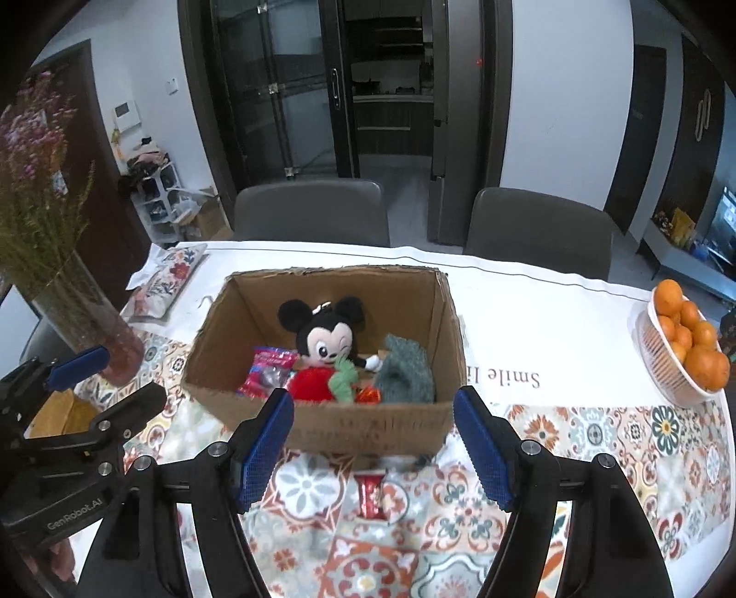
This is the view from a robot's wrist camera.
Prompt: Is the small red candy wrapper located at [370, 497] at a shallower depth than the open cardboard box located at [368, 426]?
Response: No.

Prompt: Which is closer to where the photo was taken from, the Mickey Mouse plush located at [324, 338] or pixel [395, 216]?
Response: Looks like the Mickey Mouse plush located at [324, 338].

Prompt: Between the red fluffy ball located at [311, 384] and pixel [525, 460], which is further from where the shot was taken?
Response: That's the red fluffy ball located at [311, 384].

